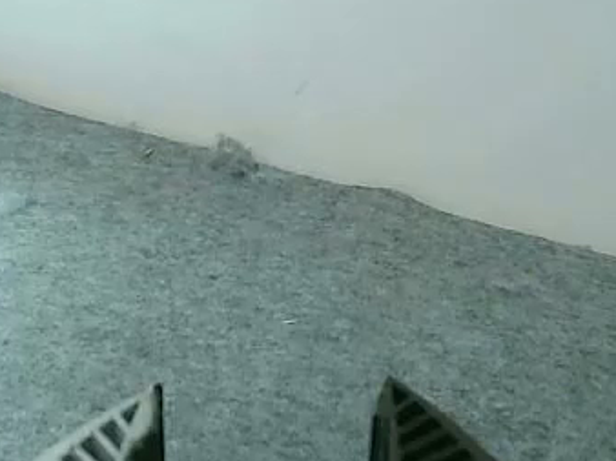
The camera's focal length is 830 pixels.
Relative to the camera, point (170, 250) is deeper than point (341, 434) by 0.081 meters.
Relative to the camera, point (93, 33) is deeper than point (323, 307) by 0.103 meters.
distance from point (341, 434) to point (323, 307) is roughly 0.086 meters
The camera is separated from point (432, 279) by 0.479 meters.
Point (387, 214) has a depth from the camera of 0.521 meters.
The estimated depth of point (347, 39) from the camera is 0.512 meters.
